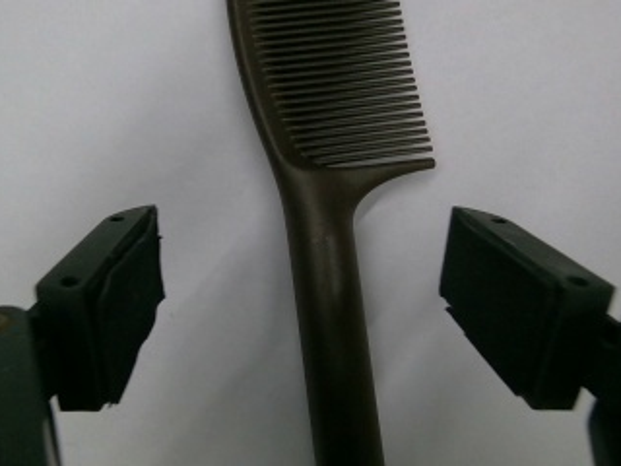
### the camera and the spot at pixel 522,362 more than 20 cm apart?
No

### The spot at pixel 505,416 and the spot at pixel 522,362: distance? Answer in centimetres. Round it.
~6 cm

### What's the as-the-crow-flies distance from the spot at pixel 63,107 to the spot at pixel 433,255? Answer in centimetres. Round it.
~12 cm

